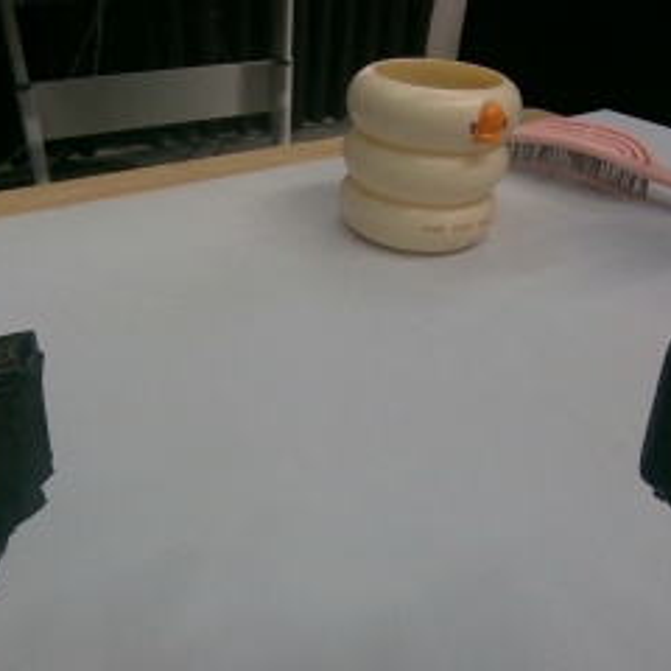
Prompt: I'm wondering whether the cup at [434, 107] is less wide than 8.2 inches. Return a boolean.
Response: true

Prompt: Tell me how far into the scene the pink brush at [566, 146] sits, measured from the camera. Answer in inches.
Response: 19.0

